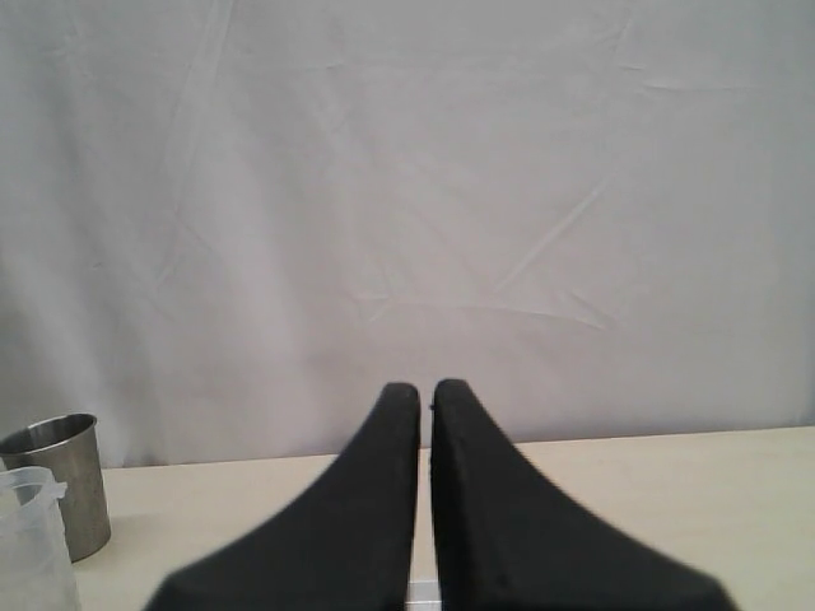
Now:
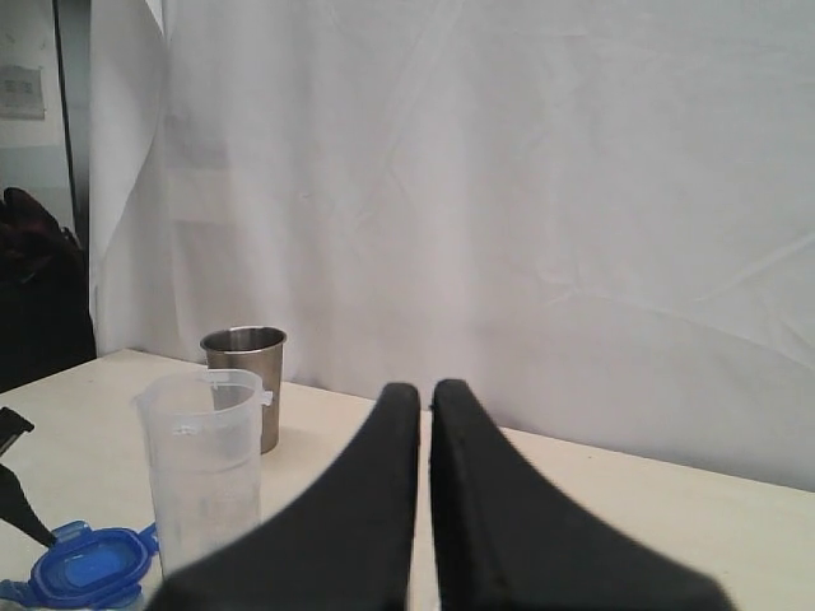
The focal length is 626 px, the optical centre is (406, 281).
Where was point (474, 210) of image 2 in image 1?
[278, 246]
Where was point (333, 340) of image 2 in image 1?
[159, 410]
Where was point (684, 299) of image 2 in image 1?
[486, 290]
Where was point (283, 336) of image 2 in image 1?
[92, 420]
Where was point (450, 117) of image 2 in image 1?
[233, 159]
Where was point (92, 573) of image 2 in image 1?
out of view
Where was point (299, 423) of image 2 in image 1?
[133, 508]
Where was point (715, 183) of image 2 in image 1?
[486, 181]
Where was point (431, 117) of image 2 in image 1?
[213, 162]
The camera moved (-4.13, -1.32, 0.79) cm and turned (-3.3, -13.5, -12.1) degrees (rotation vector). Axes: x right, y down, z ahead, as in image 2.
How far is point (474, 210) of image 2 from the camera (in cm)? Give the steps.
In image 1: (278, 246)
Lens distortion: small
Without the rotation = (278, 246) rotated by (3.3, 13.5, 12.1) degrees = (440, 200)
Shift in x = 440 - 474 = -34 px
Pixels from centre = 440 - 406 = 34 px
Depth = (focal length * move right - pixels from centre * move ahead) / shift = (626 * (-4.13) - 34 * 0.79) / (-34) = (-2585.38 - 26.86) / (-34) = -2612.24 / (-34) = 76.8 cm
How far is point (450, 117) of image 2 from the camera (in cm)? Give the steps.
In image 1: (233, 159)
Lens distortion: small
Without the rotation = (233, 159) rotated by (3.3, 13.5, 12.1) degrees = (415, 108)
Shift in x = 415 - 450 = -35 px
Pixels from centre = 415 - 406 = 9 px
Depth = (focal length * move right - pixels from centre * move ahead) / shift = (626 * (-4.13) - 9 * 0.79) / (-35) = (-2585.38 - 7.11) / (-35) = -2592.49 / (-35) = 74.1 cm
